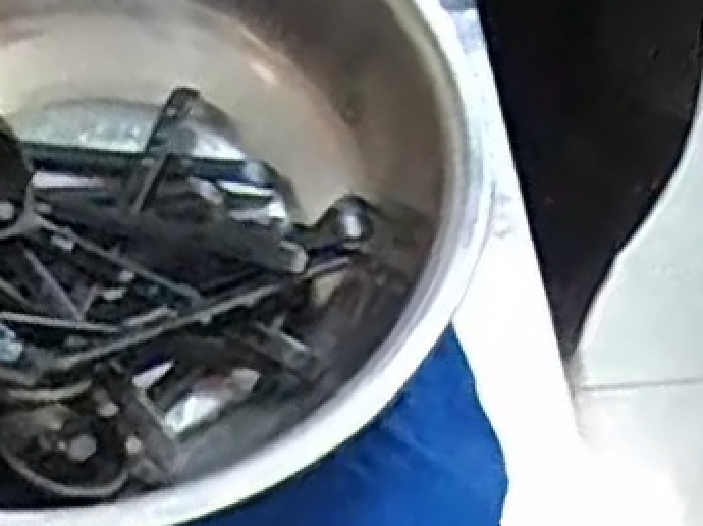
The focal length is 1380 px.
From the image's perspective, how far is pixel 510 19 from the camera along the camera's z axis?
123.3 cm

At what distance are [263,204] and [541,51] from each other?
2.049ft

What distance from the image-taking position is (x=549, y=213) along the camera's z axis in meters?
1.35

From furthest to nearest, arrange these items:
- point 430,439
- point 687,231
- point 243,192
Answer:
point 687,231, point 243,192, point 430,439

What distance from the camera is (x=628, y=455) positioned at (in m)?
1.53

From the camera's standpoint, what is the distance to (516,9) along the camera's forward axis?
122.5 centimetres

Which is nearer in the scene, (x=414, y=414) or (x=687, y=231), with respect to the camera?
(x=414, y=414)

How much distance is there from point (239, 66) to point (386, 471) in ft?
0.72

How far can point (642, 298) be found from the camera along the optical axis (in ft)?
4.99

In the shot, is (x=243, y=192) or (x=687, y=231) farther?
(x=687, y=231)

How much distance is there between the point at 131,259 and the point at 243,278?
0.06 m

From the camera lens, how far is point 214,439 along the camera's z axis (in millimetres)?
619

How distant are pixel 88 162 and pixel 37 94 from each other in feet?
0.19

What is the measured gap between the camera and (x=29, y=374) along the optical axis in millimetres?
580

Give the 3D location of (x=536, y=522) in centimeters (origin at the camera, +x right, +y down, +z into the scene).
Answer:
(20.2, 28.4, 154.8)

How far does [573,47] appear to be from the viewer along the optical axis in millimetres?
1236

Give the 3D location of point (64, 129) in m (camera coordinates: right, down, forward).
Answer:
(-0.151, -0.070, 0.714)

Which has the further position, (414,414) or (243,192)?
(243,192)

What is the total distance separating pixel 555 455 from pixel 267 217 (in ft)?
3.04

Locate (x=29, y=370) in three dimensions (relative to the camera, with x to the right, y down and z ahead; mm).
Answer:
(-137, 45, 581)

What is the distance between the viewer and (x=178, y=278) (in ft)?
2.11

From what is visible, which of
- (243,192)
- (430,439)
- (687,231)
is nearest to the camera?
(430,439)

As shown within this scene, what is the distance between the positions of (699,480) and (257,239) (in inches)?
38.81
